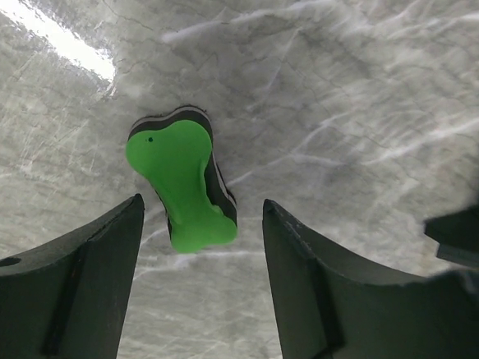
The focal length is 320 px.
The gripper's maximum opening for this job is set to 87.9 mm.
### How far is the spot near (183, 181) from me, looking through this camera?
Roughly 0.142 metres.

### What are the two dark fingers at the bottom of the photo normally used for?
They are normally used for gripping and picking up objects.

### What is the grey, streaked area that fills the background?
It is a smooth surface with a marble-like pattern.

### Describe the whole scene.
A small green and black object with rounded, wider ends lies on a grey marbled surface. Two dark gripper fingers reach in from the bottom, and another dark shape shows at the right edge.

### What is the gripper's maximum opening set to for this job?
The maximum opening is set to 87.9 mm.

### Lateral offset, tool tip to the spot near (183, 181)?
Close to 0.008 metres to the left.

